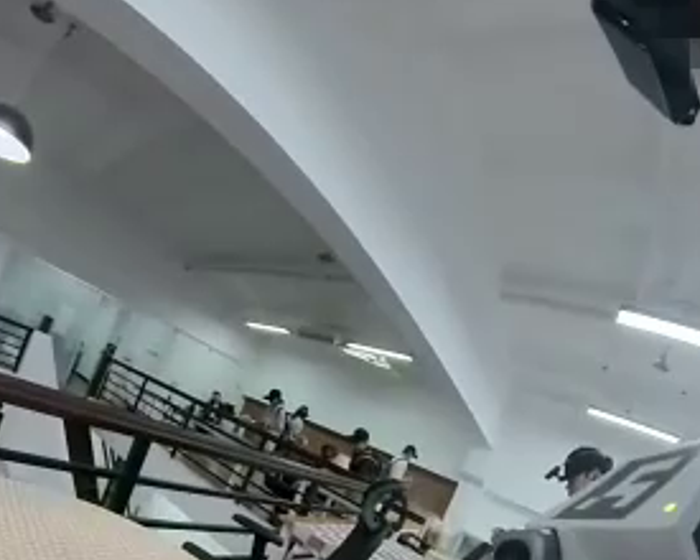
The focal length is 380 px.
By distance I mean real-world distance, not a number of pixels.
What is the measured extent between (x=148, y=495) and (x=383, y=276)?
4.532 metres

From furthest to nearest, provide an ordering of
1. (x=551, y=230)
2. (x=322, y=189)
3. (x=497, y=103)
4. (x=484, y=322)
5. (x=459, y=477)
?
(x=459, y=477), (x=484, y=322), (x=551, y=230), (x=497, y=103), (x=322, y=189)

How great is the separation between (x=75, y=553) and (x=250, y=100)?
5.617ft

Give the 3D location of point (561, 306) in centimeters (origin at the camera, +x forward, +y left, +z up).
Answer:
(495.8, -267.6, -21.2)

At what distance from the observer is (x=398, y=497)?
119.7 cm

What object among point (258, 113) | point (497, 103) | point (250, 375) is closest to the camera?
point (258, 113)

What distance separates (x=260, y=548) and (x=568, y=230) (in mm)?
3902

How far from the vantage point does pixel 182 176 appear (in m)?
5.176

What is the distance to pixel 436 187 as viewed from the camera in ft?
10.735

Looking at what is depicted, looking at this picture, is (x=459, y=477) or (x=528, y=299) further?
(x=459, y=477)

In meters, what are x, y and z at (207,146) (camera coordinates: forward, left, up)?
(4.443, 1.567, 1.642)

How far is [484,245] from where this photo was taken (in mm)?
4404

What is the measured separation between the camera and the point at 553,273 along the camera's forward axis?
452.1 centimetres

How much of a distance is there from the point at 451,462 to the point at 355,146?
584.9 centimetres

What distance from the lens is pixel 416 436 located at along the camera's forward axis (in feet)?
21.931

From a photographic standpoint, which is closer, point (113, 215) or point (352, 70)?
point (352, 70)

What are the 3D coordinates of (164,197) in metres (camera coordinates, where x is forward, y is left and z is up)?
(5.813, 2.825, 1.455)

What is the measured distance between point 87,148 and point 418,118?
4580mm

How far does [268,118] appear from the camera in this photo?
1.681 m

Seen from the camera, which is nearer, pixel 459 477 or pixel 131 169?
pixel 131 169

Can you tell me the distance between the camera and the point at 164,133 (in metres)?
4.362

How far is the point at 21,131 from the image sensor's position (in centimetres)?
207.5

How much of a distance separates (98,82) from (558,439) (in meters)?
8.309
